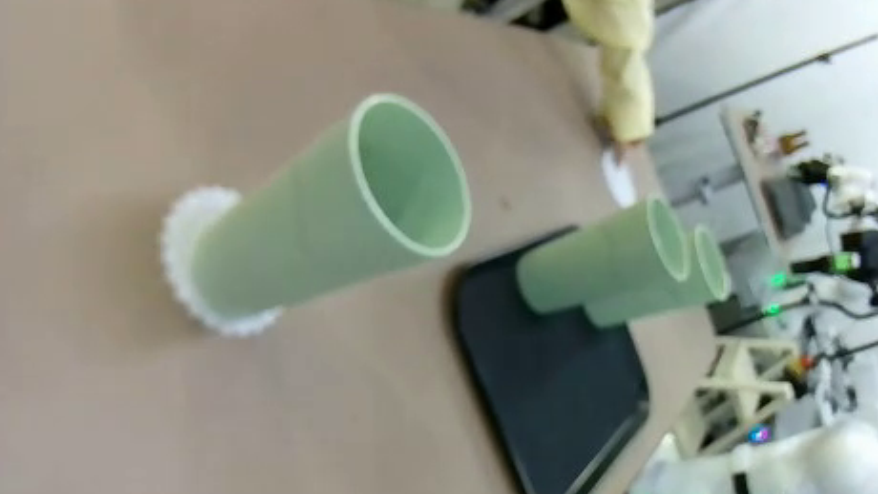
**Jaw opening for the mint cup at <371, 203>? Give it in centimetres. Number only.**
7.1

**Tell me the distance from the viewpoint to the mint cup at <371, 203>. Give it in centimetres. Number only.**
31.1

